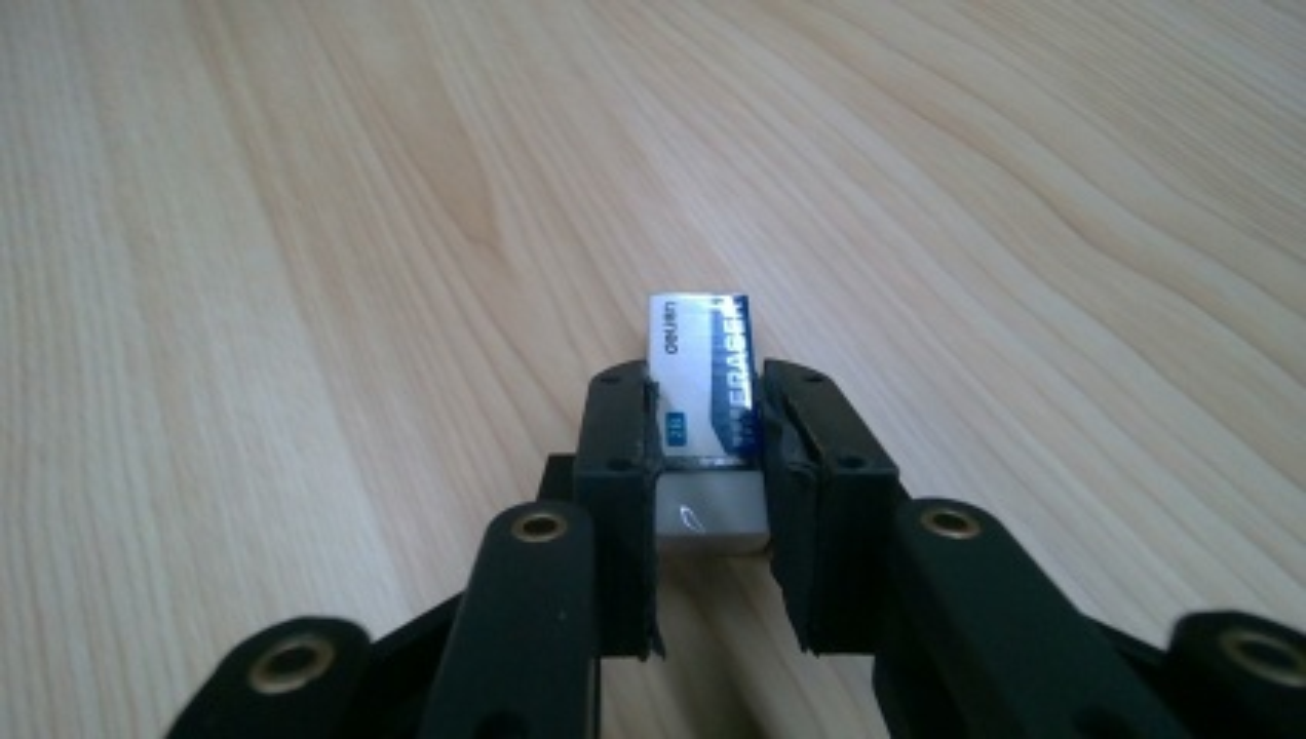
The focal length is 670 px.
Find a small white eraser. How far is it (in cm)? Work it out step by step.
Pixel: (703, 371)
Endpoints: (700, 294), (713, 550)
Span in the image = √((713 - 700)² + (550 - 294)²) = 256 px
Actual span ≈ 3.5 cm
Depth = focal length · actual span / span in the image = 670 · 3.5 / 256 = 9.2 cm
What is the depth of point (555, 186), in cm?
14.5
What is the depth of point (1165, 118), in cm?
15.6
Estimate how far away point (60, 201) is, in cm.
14.4
